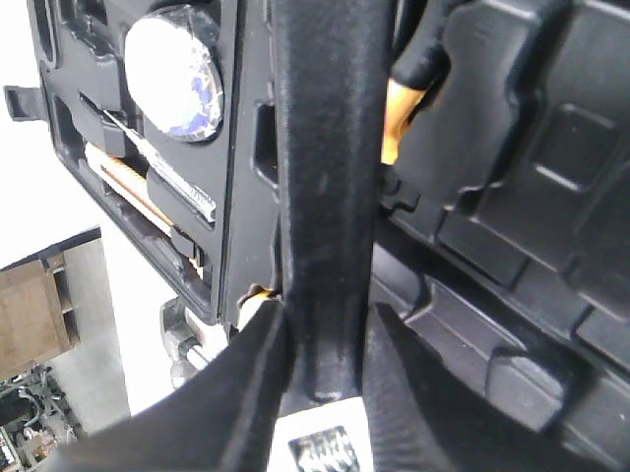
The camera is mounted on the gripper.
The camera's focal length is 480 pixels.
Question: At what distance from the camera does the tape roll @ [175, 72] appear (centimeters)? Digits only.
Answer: 19.8

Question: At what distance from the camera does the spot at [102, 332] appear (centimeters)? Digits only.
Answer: 319.6

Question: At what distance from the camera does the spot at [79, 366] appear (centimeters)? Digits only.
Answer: 402.9

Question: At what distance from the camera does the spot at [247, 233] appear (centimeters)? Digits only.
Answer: 21.3

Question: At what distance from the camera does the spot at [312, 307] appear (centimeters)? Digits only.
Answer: 10.4

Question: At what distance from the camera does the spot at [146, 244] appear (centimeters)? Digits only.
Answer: 31.4

